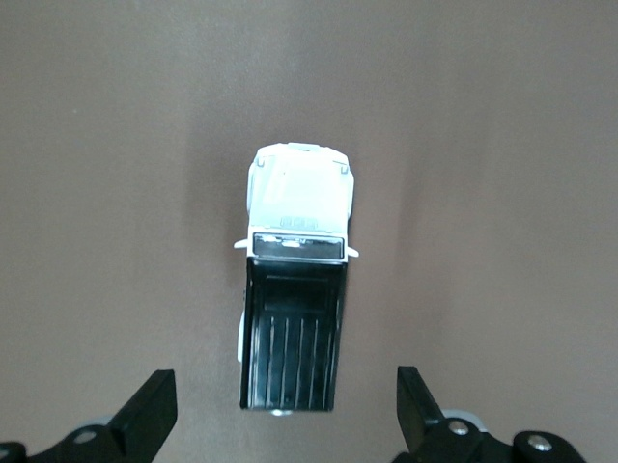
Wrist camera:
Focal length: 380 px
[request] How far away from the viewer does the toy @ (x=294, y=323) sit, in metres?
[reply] approximately 0.165 metres
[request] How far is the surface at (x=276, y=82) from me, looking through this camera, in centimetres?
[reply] approximately 19.5 centimetres
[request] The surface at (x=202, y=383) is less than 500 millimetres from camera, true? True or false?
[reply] true
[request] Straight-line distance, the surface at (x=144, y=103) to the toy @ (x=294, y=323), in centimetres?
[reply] approximately 13.5 centimetres
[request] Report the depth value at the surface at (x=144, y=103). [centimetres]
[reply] approximately 19.2 centimetres
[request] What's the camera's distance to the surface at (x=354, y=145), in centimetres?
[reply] approximately 20.3 centimetres
